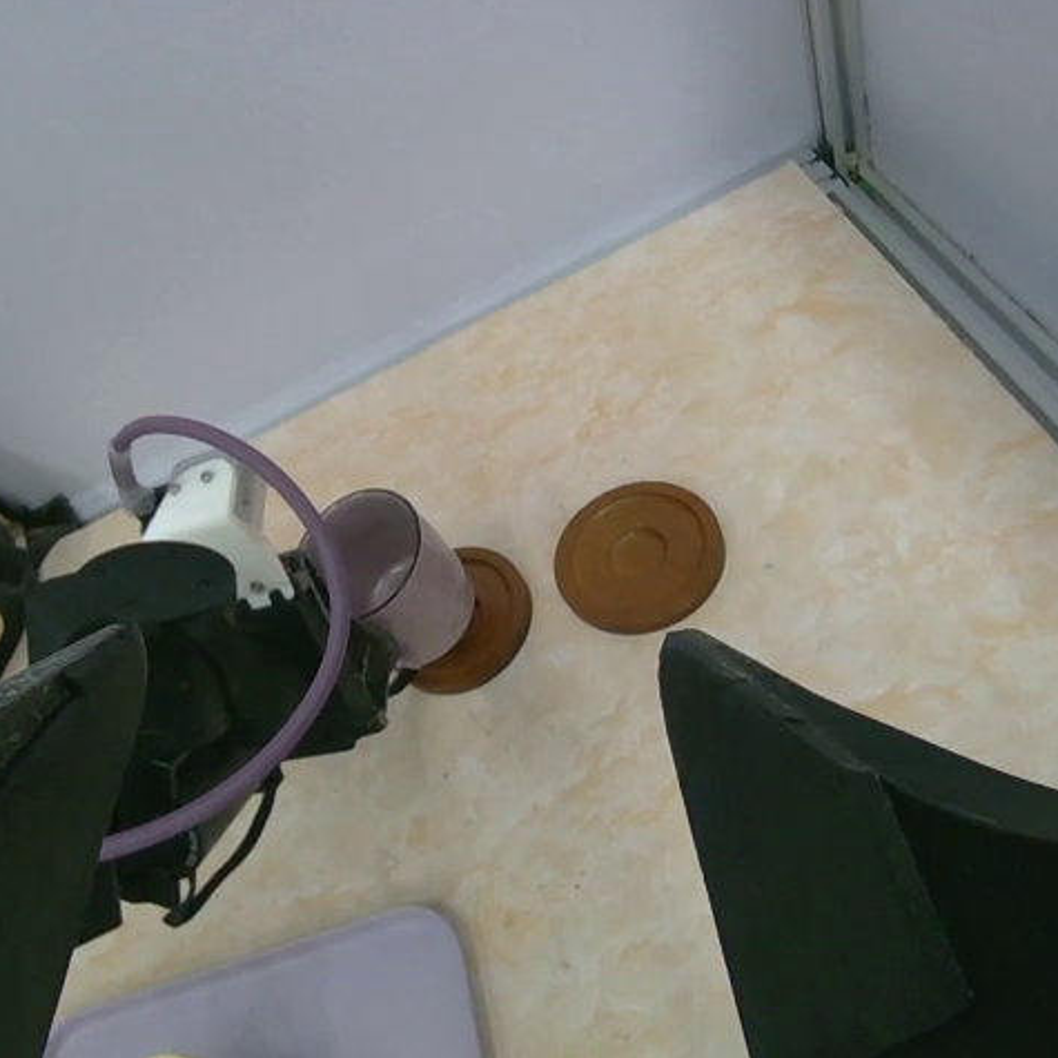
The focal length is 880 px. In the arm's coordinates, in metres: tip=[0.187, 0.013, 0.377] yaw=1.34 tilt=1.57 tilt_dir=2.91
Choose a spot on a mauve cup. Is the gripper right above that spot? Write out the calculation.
Mauve cup: at (410, 591)
Where the gripper would land: (771, 1025)
Error right in the picture: about -0.126 m
Error up in the picture: about 0.211 m
Picture right, in the arm's axes = (cos(yaw), sin(yaw)) = (cos(1.34), sin(1.34)) = (0.229, 0.973)
Picture up, in the arm's axes = (-sin(yaw), cos(yaw)) = (-0.973, 0.229)
Move = error right * picture right + error up * picture up = -0.126 * (0.229, 0.973) + 0.211 * (-0.973, 0.229) = (-0.234, -0.074) m
Target = tip + move = (0.187, 0.013) + (-0.234, -0.074) = (-0.047, -0.061) m
Distance to move = sqrt((-0.234)^2 + (-0.074)^2) = 0.245 m
Lined up (within 0.02 m)? 0.245 >= 0.02, so no
